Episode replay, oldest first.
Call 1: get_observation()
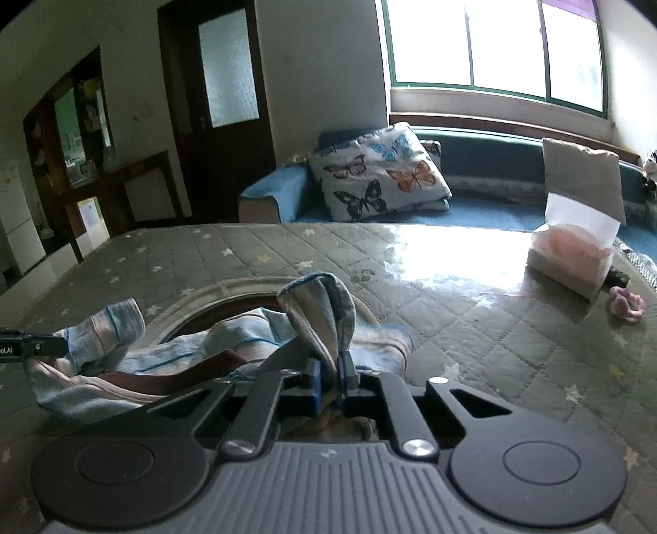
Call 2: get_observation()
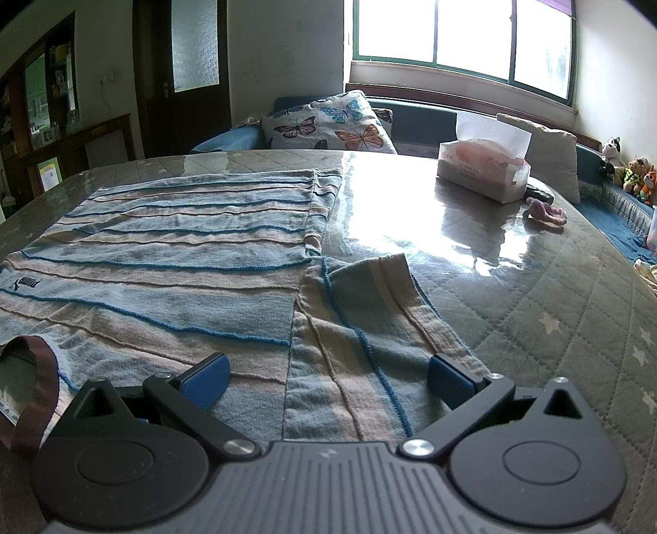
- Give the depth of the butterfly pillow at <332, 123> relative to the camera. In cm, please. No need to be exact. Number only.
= 140
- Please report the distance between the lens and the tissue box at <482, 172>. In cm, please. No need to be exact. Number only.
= 36
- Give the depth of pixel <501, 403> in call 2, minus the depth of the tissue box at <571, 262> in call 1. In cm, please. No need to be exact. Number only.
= -24
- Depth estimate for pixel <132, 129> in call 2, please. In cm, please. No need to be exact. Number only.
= 193
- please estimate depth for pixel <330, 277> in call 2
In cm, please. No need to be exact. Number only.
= 20
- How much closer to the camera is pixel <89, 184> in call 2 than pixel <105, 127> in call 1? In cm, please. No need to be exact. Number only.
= 182
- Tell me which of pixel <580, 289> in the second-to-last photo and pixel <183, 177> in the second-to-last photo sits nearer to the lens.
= pixel <580, 289> in the second-to-last photo
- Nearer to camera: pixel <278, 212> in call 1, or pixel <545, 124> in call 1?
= pixel <278, 212> in call 1
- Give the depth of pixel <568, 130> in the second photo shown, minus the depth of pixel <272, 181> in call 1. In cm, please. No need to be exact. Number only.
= 31
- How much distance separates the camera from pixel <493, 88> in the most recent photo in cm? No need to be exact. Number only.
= 183
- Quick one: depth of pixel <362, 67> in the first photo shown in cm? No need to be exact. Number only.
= 152
